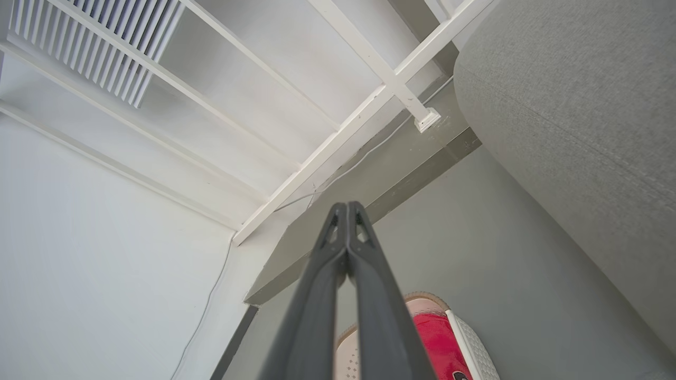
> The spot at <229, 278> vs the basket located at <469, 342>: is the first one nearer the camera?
Nope.
